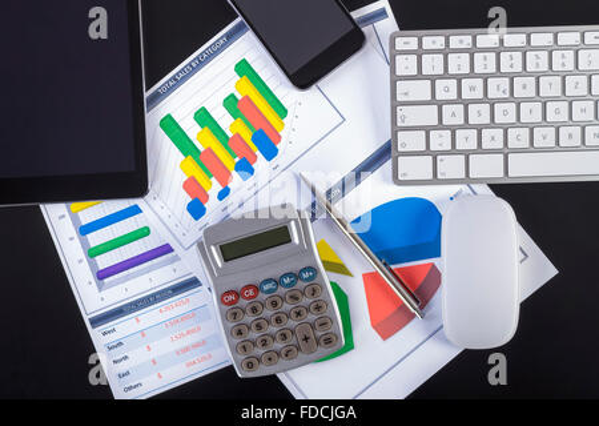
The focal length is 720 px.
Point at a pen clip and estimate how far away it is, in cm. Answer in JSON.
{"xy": [401, 282], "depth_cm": 53.3}
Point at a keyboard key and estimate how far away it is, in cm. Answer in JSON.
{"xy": [417, 116], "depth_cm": 52.9}
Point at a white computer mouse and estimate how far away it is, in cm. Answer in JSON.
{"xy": [479, 272], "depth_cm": 50.8}
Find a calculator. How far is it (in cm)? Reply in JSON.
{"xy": [270, 293], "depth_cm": 51.6}
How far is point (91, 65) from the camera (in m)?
0.536
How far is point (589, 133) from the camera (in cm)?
52.4
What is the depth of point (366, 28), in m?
0.549
